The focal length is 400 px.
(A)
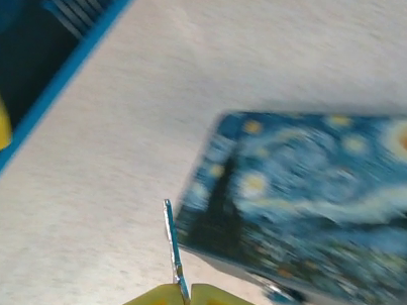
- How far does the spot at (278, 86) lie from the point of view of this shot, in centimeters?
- 44.9 centimetres.
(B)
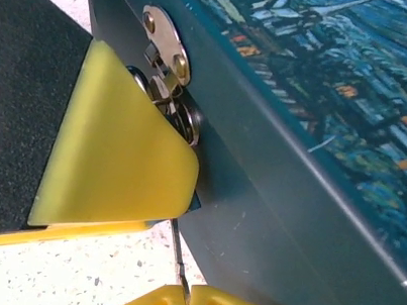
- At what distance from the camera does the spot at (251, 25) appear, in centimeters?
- 7.5 centimetres.
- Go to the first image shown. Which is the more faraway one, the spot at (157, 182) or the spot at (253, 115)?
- The spot at (157, 182).
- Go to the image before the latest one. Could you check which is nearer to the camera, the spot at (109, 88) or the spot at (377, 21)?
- The spot at (377, 21).
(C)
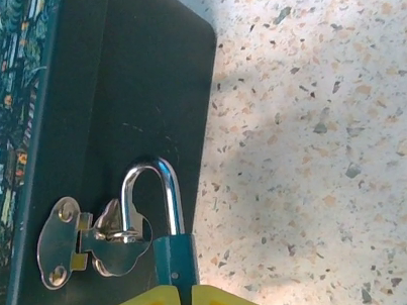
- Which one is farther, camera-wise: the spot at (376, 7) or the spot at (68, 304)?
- The spot at (376, 7).
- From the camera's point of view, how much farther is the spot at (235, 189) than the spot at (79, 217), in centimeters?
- 4.6 centimetres.
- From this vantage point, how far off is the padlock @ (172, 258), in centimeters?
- 9.3 centimetres.
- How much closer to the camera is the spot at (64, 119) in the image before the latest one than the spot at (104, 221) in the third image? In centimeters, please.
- 3.9 centimetres.
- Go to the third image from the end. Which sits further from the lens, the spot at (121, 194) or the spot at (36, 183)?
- The spot at (36, 183).
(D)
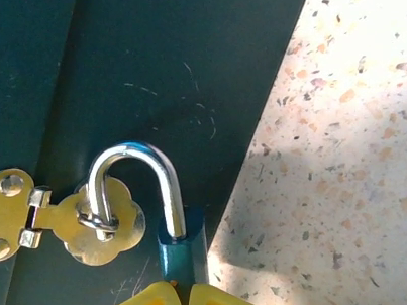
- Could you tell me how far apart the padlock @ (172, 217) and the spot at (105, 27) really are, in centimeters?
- 4.5 centimetres.
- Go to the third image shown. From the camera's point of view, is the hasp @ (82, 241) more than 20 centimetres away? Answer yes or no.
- No.
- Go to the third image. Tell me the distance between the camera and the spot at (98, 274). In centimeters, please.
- 11.0 centimetres.
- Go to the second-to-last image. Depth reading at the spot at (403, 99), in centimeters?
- 11.9 centimetres.
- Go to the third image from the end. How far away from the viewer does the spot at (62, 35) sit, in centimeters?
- 6.9 centimetres.
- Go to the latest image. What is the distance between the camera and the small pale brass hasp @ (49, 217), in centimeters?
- 9.0 centimetres.
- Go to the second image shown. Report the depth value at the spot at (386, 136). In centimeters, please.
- 6.2 centimetres.
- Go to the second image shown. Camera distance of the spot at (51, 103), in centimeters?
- 6.5 centimetres.
